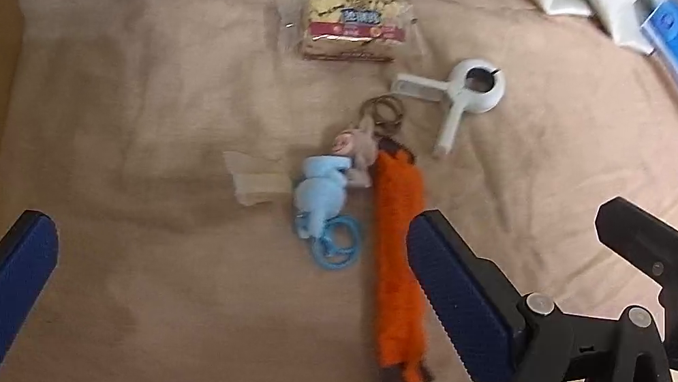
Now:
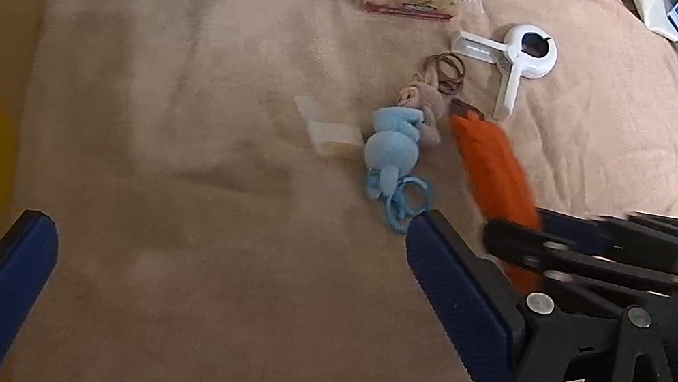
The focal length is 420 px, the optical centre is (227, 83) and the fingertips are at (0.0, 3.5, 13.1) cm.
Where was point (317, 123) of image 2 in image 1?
[243, 175]
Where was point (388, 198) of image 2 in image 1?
[316, 239]
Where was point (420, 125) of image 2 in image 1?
[348, 172]
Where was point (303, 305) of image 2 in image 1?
[237, 333]
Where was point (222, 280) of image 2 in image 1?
[164, 310]
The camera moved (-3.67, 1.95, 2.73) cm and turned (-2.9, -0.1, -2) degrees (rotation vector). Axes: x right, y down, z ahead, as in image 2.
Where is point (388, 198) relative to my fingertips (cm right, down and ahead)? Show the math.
In image 1: (316, 239)
Lens distortion: too large to triangulate
Depth ≈ 20.7 cm
Right of the camera ≈ 8.6 cm
Down from the camera ≈ 6.1 cm
Offset = (right, down, depth) − fingertips = (8.6, 6.1, 20.7) − (0.0, 3.5, 13.1) = (8.6, 2.6, 7.6) cm
Between the fingers? no
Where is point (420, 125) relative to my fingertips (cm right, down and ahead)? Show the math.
In image 1: (348, 172)
Lens distortion: too large to triangulate
Depth ≈ 22.5 cm
Right of the camera ≈ 11.2 cm
Down from the camera ≈ 2.4 cm
Offset = (right, down, depth) − fingertips = (11.2, 2.4, 22.5) − (0.0, 3.5, 13.1) = (11.2, -1.1, 9.4) cm
Between the fingers? no
